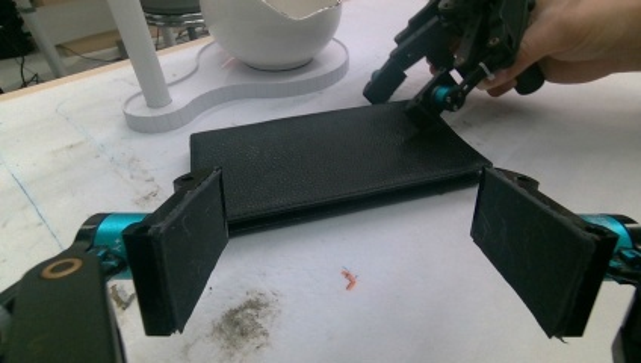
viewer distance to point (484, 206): 10.0 cm
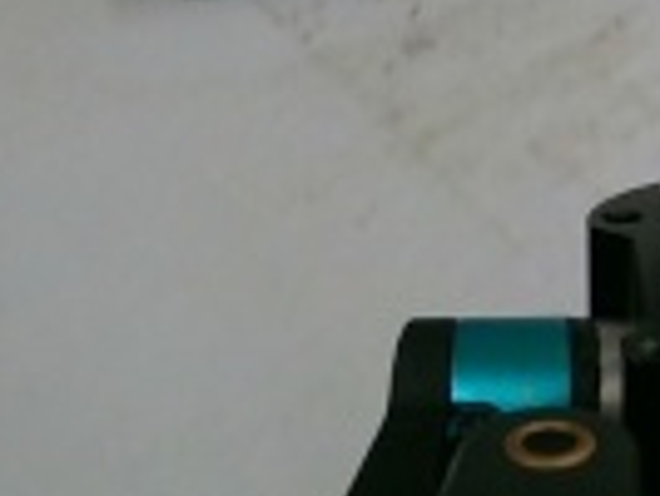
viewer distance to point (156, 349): 23.2 cm
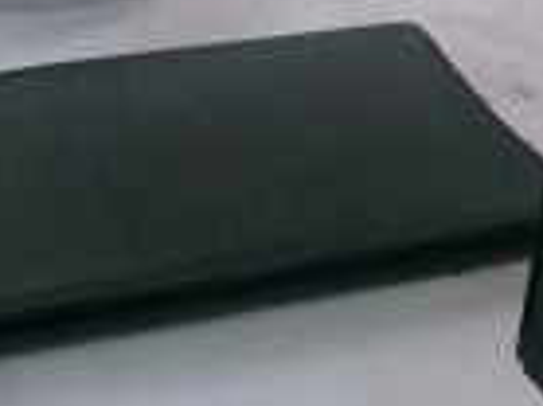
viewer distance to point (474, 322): 21.4 cm
